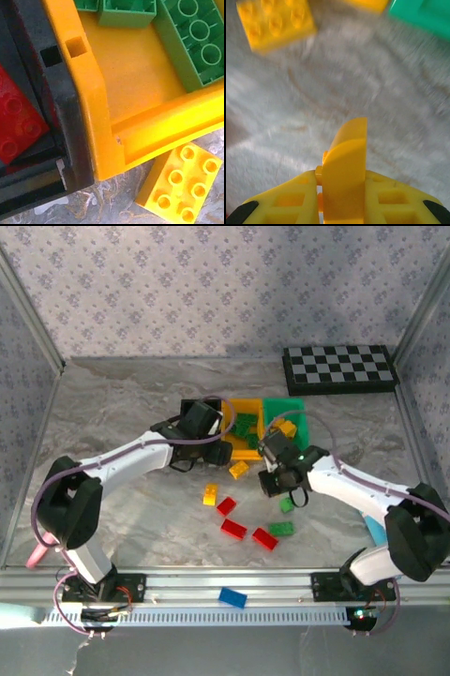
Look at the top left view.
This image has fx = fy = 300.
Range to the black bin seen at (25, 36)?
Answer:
Around 11.6 cm.
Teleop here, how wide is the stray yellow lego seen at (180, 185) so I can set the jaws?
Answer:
Around 3.5 cm.
